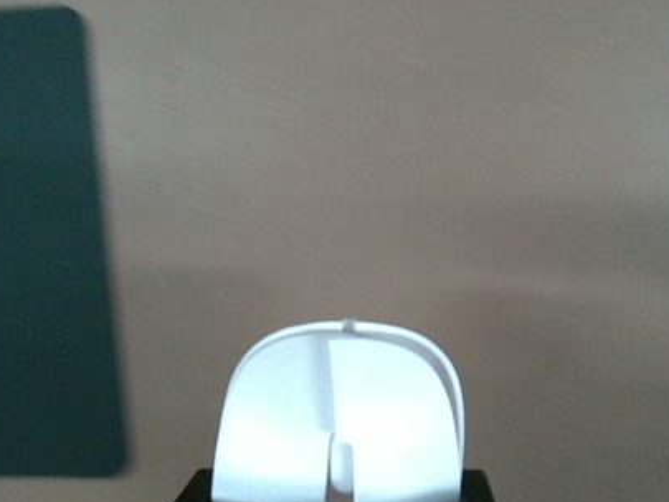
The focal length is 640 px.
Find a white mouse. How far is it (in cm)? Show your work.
Position in the image: (342, 430)
Opposite edges: (212, 494), (458, 498)
Size in pixels = sqrt((458 - 212)^2 + (498 - 494)^2) = 246 px
Real size: about 5.4 cm
Distance from the camera = focal length * real size / size in pixels = 640 * 5.4 / 246 = 14.0 cm
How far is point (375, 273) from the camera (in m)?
0.274
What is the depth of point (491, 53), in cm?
25.6
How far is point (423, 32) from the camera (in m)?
0.255
